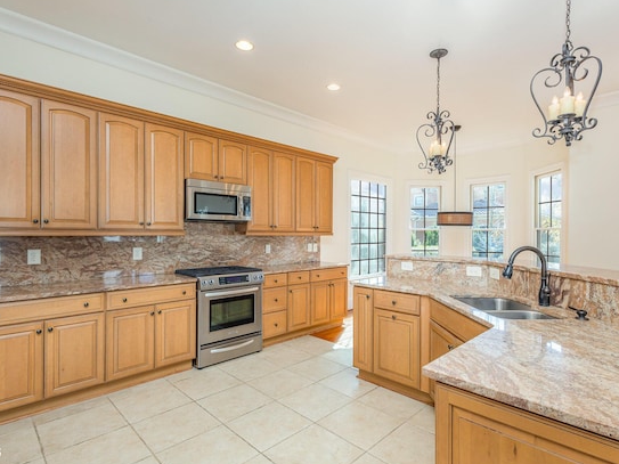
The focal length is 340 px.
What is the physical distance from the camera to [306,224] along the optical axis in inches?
181

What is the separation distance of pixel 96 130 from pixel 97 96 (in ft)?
1.60

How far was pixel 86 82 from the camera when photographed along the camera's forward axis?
3175 millimetres

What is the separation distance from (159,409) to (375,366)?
5.77 ft

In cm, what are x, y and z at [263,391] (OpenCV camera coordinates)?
(-38, 136, 290)

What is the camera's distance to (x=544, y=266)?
81.9 inches

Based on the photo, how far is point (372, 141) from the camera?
596 cm

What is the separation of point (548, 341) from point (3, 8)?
13.8 ft

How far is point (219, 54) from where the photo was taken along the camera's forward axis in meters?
3.19

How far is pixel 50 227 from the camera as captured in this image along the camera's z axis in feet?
9.06

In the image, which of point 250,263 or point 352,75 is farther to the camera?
point 250,263

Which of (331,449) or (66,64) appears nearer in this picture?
(331,449)

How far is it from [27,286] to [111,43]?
86.1 inches

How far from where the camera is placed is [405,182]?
6.48m

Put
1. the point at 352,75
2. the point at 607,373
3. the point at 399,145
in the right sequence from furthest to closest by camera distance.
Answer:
the point at 399,145, the point at 352,75, the point at 607,373

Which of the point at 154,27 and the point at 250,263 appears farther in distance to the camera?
the point at 250,263

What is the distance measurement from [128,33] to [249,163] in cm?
161

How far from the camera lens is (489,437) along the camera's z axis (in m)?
1.11

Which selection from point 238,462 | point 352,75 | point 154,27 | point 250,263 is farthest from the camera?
point 250,263

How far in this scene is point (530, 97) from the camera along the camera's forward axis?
3877mm

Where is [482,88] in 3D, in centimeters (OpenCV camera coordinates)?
(198, -164, 372)

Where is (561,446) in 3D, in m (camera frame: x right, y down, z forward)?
(0.75, 0.64, 0.96)

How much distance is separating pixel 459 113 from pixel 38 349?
5.12 metres
